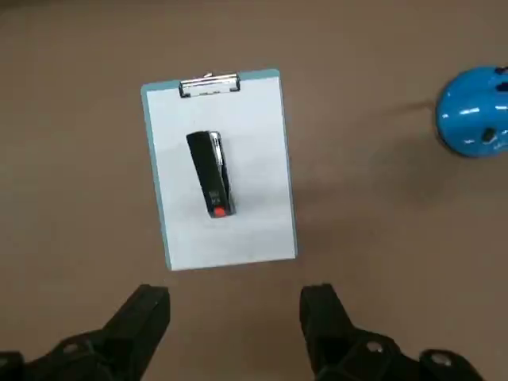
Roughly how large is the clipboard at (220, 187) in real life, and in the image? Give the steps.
Actual size: about 30.9 cm
Opposite edges: (209, 74), (229, 264)
Size in pixels = sqrt((229 - 209)^2 + (264 - 74)^2) = 191 px
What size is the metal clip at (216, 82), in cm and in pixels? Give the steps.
Actual size: about 9.6 cm
Opposite edges: (178, 87), (239, 80)
Size in pixels = sqrt((239 - 178)^2 + (87 - 80)^2) = 61 px
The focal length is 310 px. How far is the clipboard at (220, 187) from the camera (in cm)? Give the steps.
Depth = focal length * actual size / size in pixels = 310 * 30.9 / 191 = 50.2 cm
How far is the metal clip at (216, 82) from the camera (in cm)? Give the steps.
Depth = focal length * actual size / size in pixels = 310 * 9.6 / 61 = 48.8 cm
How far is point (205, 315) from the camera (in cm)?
53.1
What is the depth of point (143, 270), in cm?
52.3
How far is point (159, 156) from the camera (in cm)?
49.6
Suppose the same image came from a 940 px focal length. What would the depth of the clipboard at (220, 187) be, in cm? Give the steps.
Depth = focal length * actual size / size in pixels = 940 * 30.9 / 191 = 152.1 cm
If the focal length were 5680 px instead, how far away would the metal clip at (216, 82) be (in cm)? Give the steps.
Depth = focal length * actual size / size in pixels = 5680 * 9.6 / 61 = 893.9 cm
